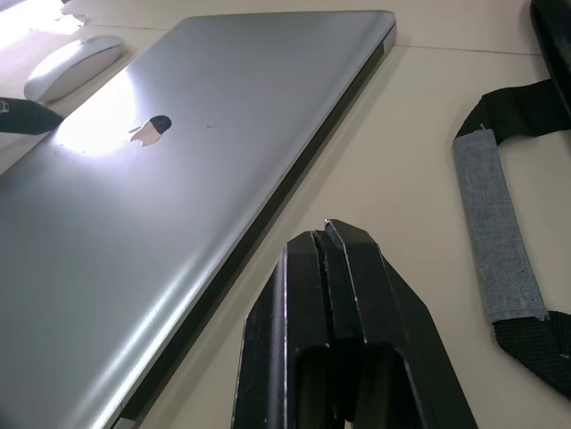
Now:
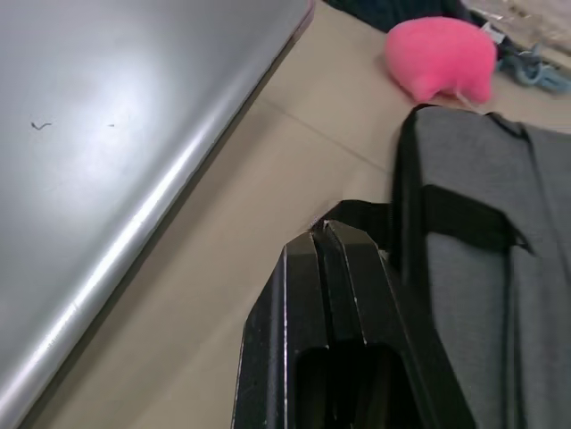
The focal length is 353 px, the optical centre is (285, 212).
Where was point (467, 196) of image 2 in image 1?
out of view
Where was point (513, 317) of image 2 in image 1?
out of view
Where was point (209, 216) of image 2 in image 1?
[337, 156]
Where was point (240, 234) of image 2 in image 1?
[377, 162]
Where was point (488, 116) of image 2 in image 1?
out of view
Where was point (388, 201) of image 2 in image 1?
[546, 77]
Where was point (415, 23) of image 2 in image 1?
out of view
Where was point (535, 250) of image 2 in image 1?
out of view
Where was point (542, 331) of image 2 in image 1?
out of view
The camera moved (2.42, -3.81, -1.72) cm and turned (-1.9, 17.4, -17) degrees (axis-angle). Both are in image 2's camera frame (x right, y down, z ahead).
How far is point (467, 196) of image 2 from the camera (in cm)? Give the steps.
Same point in image 1: out of view, so can't triangulate
Depth ≈ 21.1 cm
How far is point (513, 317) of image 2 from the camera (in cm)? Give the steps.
Same point in image 1: out of view, so can't triangulate
Depth ≈ 16.5 cm
